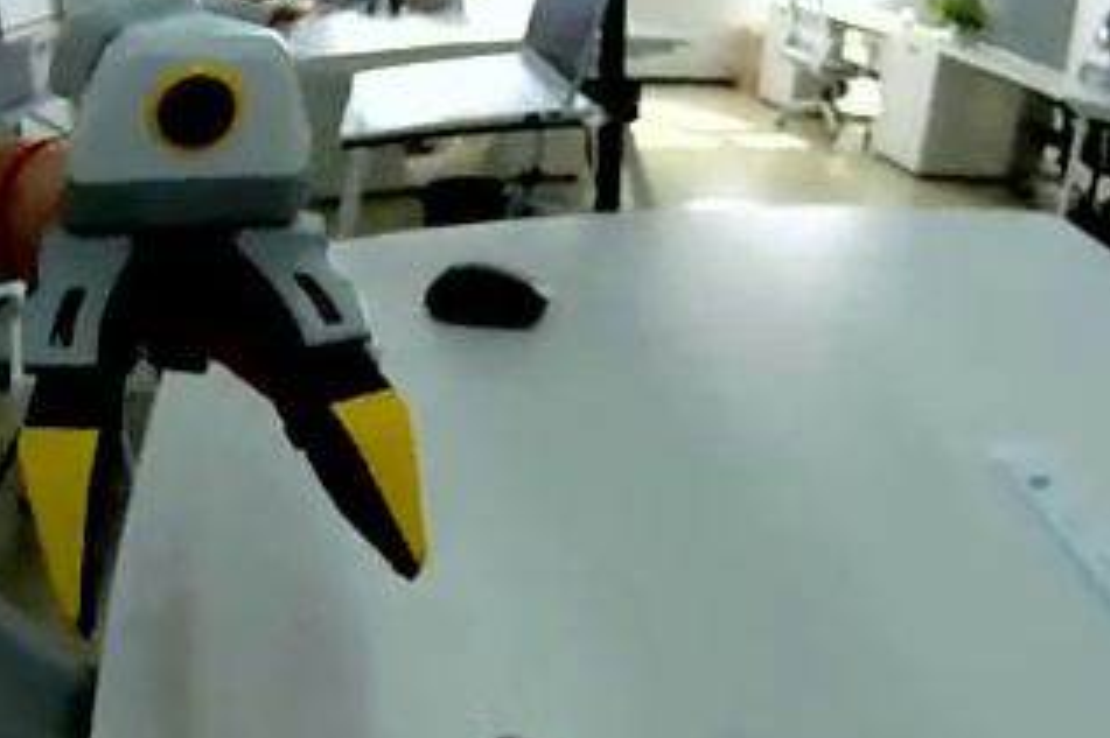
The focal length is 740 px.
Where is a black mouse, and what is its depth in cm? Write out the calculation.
Position in the image: (477, 295)
Endpoints: (429, 289), (547, 304)
Apparent size = √((547 - 429)² + (304 - 289)²) = 119 px
Physical size ≈ 9.5 cm
Distance from the camera = focal length × physical size / apparent size = 740 × 9.5 / 119 = 59.1 cm
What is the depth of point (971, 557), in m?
0.381
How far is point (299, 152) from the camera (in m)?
0.217
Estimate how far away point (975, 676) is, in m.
0.317
